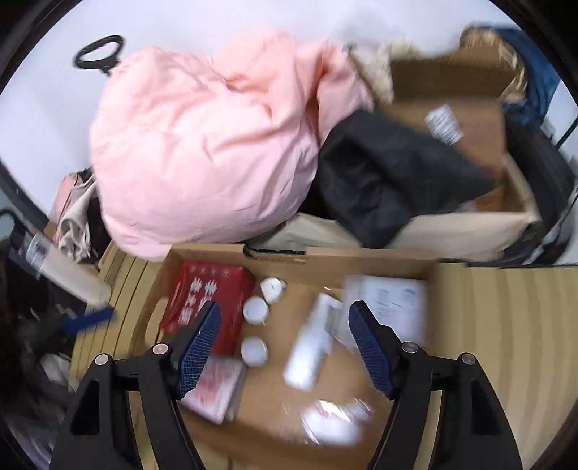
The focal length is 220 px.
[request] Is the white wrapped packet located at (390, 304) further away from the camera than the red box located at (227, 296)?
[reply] no
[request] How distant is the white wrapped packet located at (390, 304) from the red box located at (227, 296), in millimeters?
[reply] 168 mm
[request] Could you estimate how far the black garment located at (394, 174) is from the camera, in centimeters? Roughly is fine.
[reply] 19 cm.
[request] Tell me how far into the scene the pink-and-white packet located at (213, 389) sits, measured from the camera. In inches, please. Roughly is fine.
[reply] 8 in.
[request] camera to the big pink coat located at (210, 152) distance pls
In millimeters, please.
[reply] The big pink coat located at (210, 152) sits about 203 mm away.
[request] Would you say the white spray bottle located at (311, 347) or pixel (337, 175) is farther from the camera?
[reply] Looks like pixel (337, 175).
